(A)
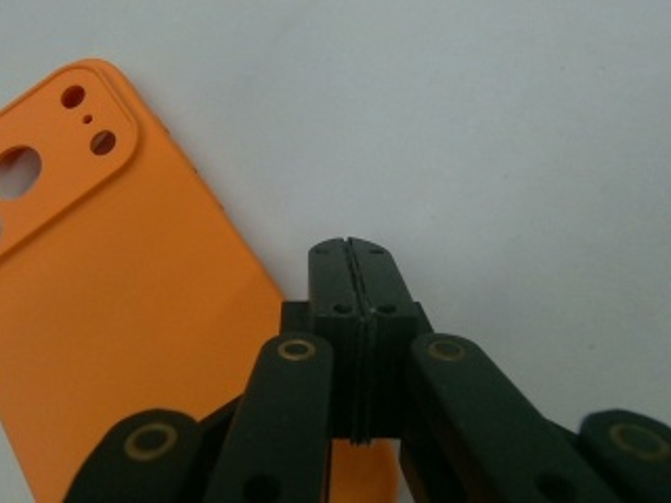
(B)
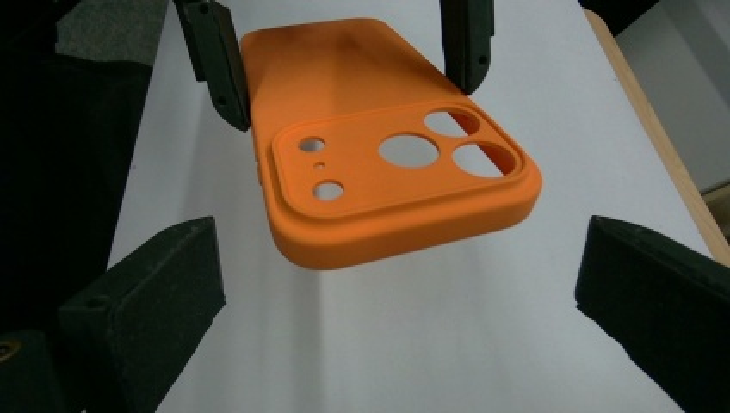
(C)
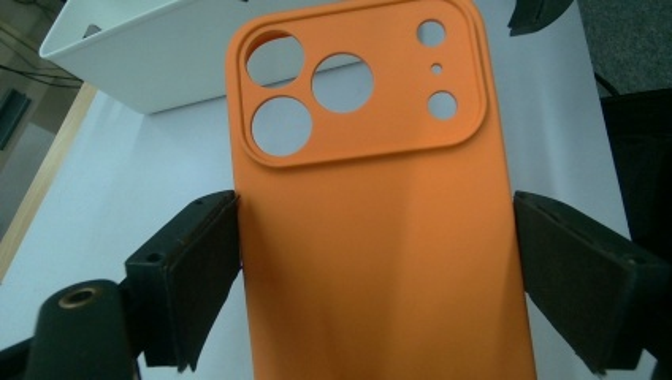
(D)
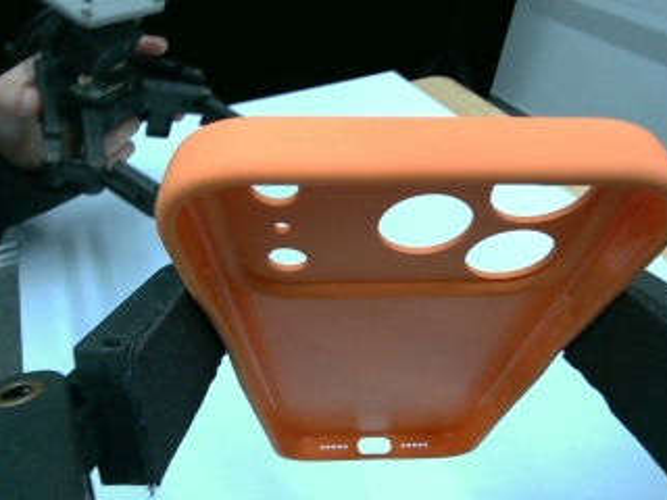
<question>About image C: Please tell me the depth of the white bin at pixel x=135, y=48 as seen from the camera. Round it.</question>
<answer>10 in or so.</answer>
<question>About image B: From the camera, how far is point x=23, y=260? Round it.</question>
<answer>Around 8 in.</answer>
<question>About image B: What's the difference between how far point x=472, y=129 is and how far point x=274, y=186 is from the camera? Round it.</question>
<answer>Depth difference is 1 in.</answer>
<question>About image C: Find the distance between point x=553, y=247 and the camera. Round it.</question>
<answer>About 3 in.</answer>
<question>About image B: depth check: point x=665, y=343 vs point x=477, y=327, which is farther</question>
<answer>That's point x=477, y=327.</answer>
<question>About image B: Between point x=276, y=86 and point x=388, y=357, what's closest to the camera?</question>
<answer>Pretty sure it's point x=276, y=86.</answer>
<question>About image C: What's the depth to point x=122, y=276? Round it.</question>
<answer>About 11 in.</answer>
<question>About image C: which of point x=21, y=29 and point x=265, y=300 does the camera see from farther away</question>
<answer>Point x=21, y=29, I'd say.</answer>
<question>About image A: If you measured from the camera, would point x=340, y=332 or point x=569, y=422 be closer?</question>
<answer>Point x=340, y=332 is closest.</answer>
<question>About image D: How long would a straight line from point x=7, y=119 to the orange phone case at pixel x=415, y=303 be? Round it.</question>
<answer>Estimated: 13 in.</answer>
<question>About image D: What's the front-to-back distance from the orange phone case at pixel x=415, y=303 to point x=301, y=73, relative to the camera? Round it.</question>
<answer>My estimate is 49 in.</answer>
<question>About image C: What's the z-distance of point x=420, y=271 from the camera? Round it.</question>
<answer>Roughly 3 in.</answer>
